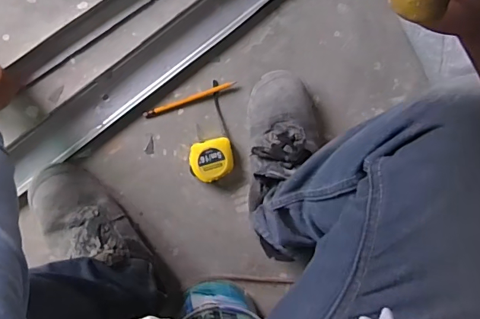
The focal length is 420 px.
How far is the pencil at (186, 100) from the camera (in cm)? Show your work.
Edge pixels: (144, 114), (234, 82)
Actual size across the view ≈ 16.0 cm
Size in pixels = √((234 − 144)² + (114 − 82)²) = 96 px
Distance = focal length × actual size ÷ size in pixels = 420 × 16.0 ÷ 96 = 70.0 cm
